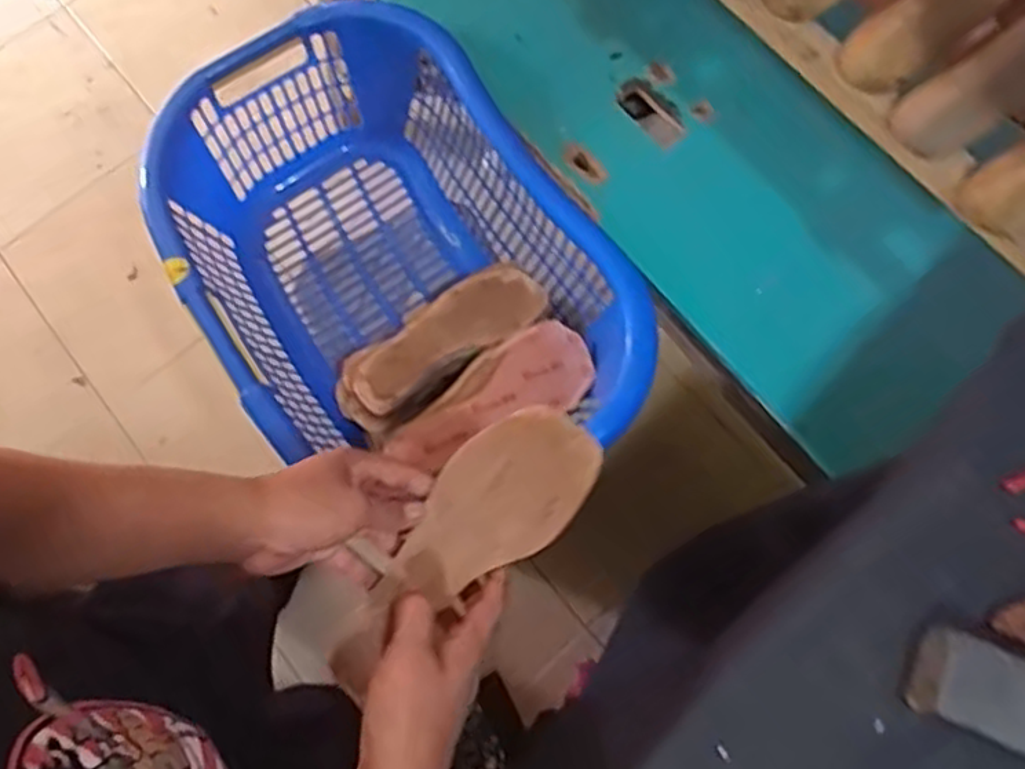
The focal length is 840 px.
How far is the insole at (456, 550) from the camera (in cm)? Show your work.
Opposite edges: (335, 677), (583, 428)
Actual span ~ 24.2 cm
Span in pixels = sqrt((583 - 335)**2 + (677 - 428)**2) = 351 px
Depth = focal length * actual span / span in pixels = 840 * 24.2 / 351 = 57.9 cm
